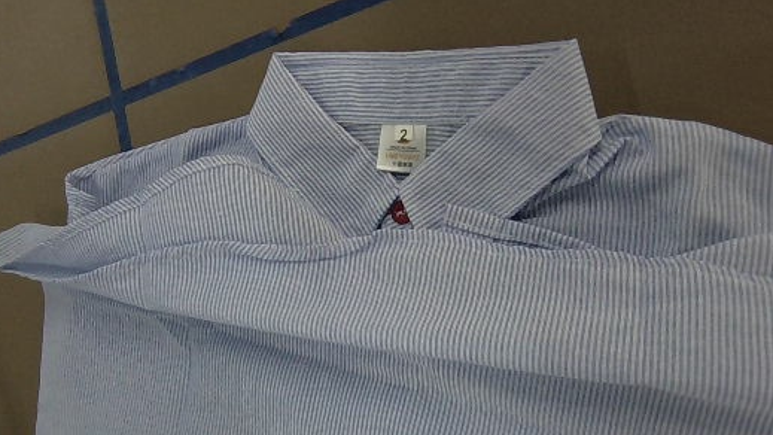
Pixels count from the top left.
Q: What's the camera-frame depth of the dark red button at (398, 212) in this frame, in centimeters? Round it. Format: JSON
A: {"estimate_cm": 34}
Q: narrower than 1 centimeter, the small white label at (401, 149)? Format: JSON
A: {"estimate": false}
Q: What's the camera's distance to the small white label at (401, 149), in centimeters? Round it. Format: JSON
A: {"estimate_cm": 34}
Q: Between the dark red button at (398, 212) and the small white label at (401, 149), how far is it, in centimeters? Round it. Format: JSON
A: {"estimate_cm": 3}
